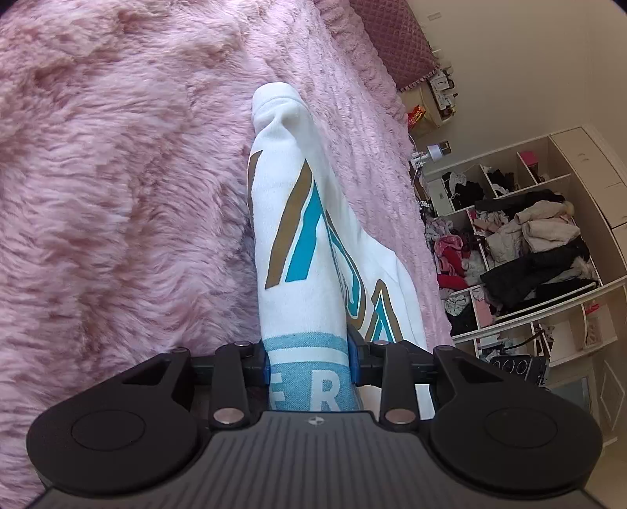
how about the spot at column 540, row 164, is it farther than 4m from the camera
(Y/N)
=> N
